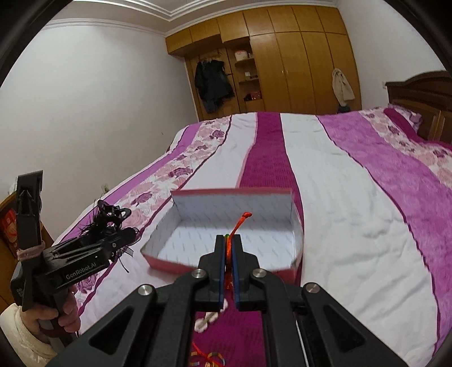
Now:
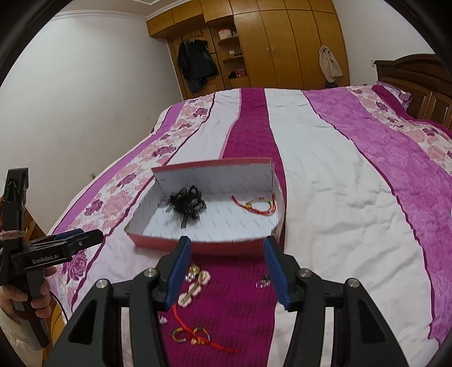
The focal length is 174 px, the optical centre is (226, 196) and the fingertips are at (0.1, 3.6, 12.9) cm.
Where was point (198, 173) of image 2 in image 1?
[217, 200]
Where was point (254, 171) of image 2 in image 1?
[273, 201]
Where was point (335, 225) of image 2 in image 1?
[350, 255]
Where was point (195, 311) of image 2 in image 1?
[211, 336]
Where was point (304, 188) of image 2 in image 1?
[321, 219]
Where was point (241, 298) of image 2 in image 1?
[258, 326]
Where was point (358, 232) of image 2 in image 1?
[372, 261]
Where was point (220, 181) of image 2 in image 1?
[239, 209]
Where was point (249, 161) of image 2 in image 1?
[269, 191]
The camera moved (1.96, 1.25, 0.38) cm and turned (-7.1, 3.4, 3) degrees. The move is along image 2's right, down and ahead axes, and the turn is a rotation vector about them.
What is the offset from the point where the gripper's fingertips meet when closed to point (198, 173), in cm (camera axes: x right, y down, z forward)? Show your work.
In image 1: (217, 200)
Lens distortion: small
Corrected for the turn = (217, 200) rotated by (7.1, -3.4, -3) degrees = (206, 179)
Disparity in x = 206 - 198 = 8 px, too small to triangulate
Depth by eye: about 36.0 cm
Right of the camera = (x - centre x) * depth / focal length = (198 - 226) * 36.0 / 174 = -5.8 cm
Down from the camera = (y - centre y) * depth / focal length = (173 - 196) * 36.0 / 174 = -4.8 cm
From the fingertips = (right, down, depth) - fingertips = (-5.8, -4.8, 36.0) - (0.1, 3.6, 12.9) = (-5.9, -8.4, 23.1) cm
Between the fingers? no
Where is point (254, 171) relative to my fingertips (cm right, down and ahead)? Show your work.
In image 1: (273, 201)
Lens distortion: small
Corrected for the turn = (273, 201) rotated by (7.1, -3.4, -3) degrees = (262, 177)
Disparity in x = 262 - 254 = 8 px, too small to triangulate
Depth by eye: about 33.4 cm
Right of the camera = (x - centre x) * depth / focal length = (254 - 226) * 33.4 / 174 = 5.4 cm
Down from the camera = (y - centre y) * depth / focal length = (171 - 196) * 33.4 / 174 = -4.8 cm
From the fingertips = (right, down, depth) - fingertips = (5.4, -4.8, 33.4) - (0.1, 3.6, 12.9) = (5.3, -8.4, 20.5) cm
Between the fingers? no
